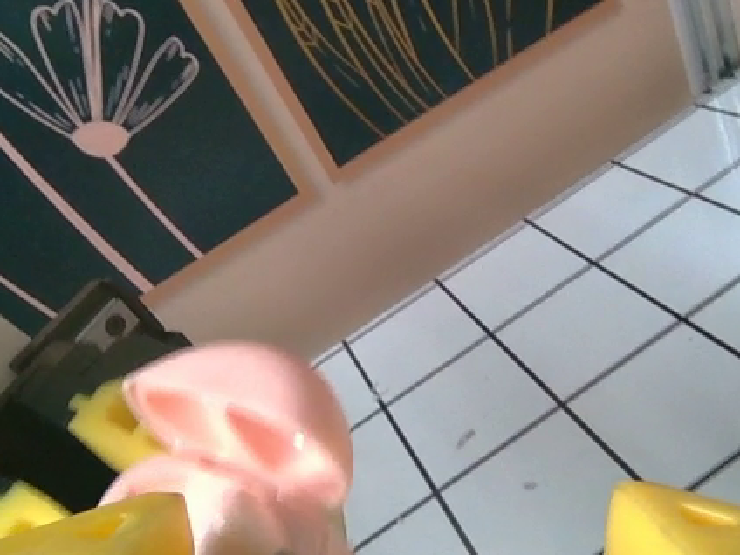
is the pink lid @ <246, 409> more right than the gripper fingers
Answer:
no
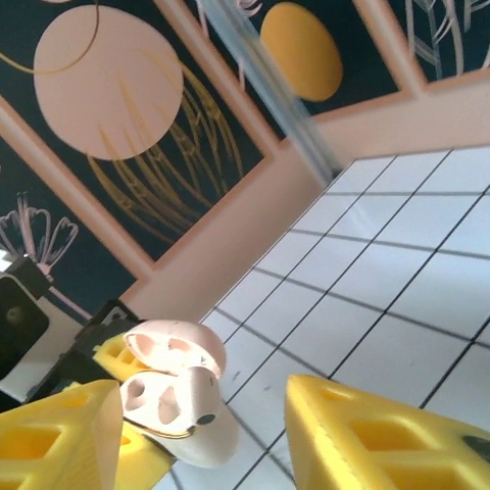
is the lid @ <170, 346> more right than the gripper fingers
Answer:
no
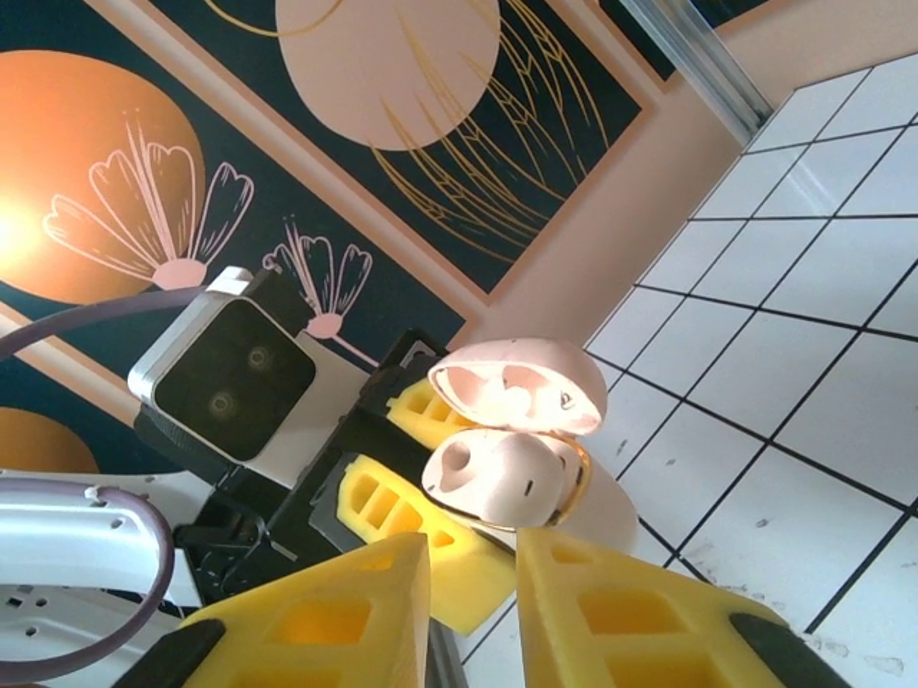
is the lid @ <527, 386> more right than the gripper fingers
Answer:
yes
